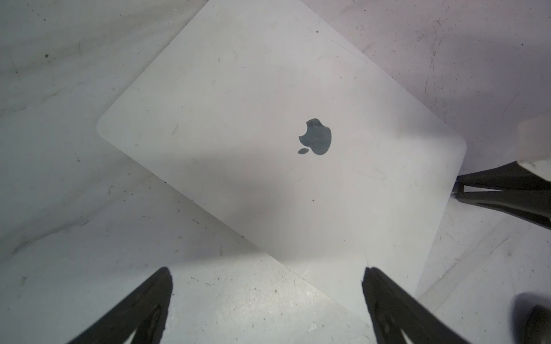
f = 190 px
<question>The spot at (458, 143) is it farther from camera than the spot at (170, 56)?
A) Yes B) No</question>
<answer>A)</answer>
<question>what is distance of the spot at (410, 62) to the camera
A) 48.0 centimetres B) 98.0 centimetres C) 11.5 centimetres D) 23.5 centimetres</question>
<answer>D)</answer>
<question>Can you tell how far the spot at (412, 223) is from the camera?
A) 5.6 centimetres B) 10.2 centimetres C) 34.4 centimetres D) 18.8 centimetres</question>
<answer>D)</answer>
<question>What's the z-distance of the spot at (46, 143) from the camera?
A) 9.2 centimetres B) 5.7 centimetres C) 15.0 centimetres D) 24.4 centimetres</question>
<answer>C)</answer>
